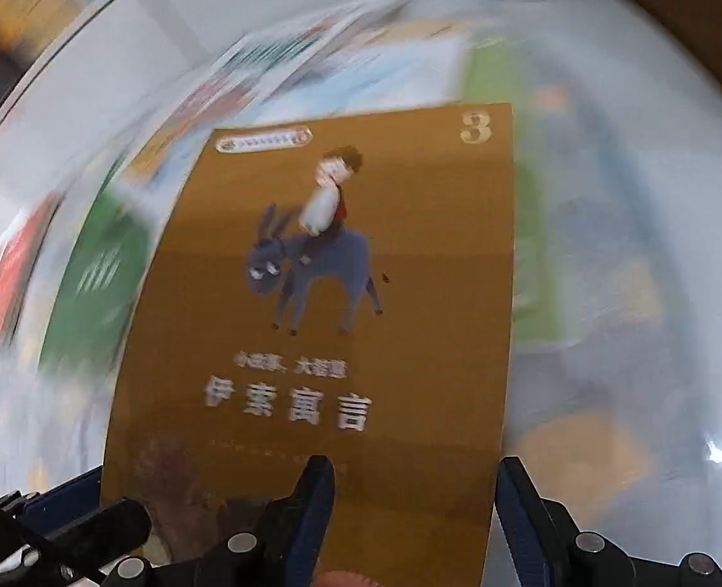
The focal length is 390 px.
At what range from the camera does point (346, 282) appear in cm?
15.1

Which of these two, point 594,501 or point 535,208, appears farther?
point 535,208

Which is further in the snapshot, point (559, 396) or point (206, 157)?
point (206, 157)

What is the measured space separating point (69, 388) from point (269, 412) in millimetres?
236

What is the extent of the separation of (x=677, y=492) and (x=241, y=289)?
195 mm

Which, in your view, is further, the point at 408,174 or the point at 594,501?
the point at 408,174

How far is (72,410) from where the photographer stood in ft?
0.774

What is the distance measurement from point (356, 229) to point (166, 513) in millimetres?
141

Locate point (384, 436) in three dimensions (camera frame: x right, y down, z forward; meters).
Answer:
(0.007, 0.047, 0.122)

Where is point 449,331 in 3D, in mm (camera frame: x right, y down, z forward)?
(30, 13, 133)

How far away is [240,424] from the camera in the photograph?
13.6 cm

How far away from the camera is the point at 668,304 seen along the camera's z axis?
0.128 metres

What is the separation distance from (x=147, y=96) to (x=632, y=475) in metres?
0.624

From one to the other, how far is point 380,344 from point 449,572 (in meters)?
0.081

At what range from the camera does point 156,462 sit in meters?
0.138

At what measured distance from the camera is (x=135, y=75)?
409mm

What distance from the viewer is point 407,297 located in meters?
0.142

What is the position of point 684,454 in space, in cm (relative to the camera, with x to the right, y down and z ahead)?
(12.3, 5.6, 10.2)

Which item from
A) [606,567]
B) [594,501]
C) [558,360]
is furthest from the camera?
[558,360]

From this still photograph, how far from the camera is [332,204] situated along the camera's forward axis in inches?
6.68

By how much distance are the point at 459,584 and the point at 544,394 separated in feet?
0.253

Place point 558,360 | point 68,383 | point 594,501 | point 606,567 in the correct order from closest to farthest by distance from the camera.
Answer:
1. point 606,567
2. point 594,501
3. point 558,360
4. point 68,383

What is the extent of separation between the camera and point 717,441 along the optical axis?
0.098 m
